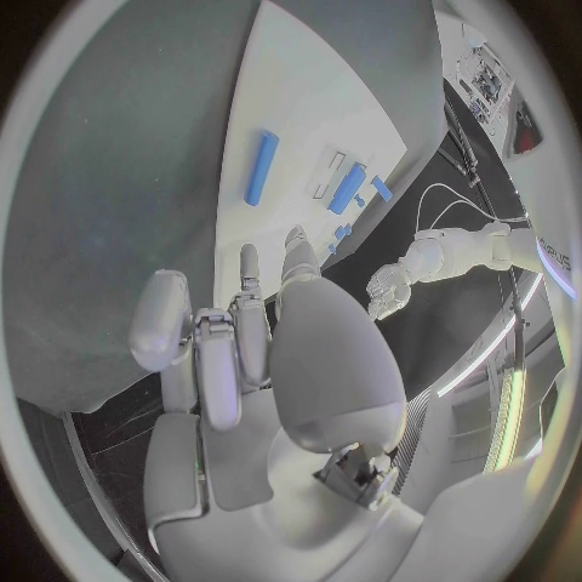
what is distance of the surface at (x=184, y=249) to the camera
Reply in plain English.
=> The surface at (x=184, y=249) sits about 13.9 centimeters away.
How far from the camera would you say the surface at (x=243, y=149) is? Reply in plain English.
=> I'd say 10.1 centimeters.
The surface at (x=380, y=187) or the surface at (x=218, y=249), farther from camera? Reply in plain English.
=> The surface at (x=380, y=187).
